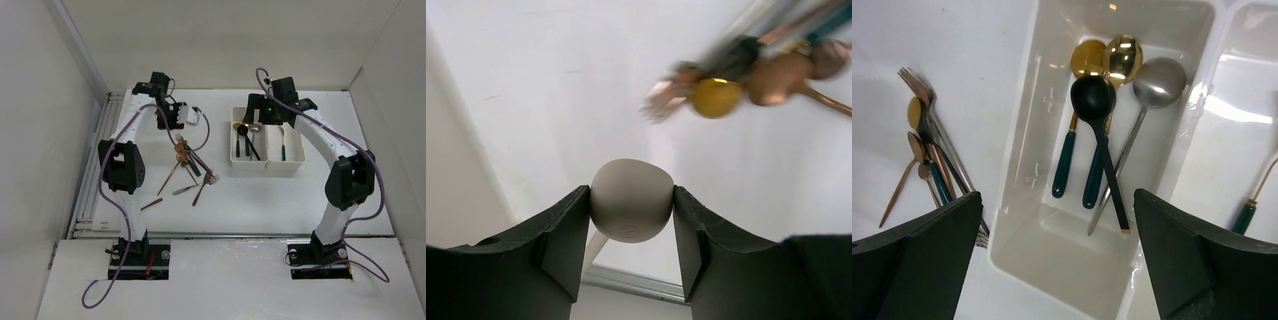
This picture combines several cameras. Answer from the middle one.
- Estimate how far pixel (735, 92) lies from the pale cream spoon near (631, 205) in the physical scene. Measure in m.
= 0.146
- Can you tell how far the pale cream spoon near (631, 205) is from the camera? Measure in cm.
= 12.3
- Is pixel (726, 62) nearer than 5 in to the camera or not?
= no
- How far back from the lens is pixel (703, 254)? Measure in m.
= 0.076
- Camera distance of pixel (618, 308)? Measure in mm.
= 517
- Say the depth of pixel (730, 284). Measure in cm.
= 5.7
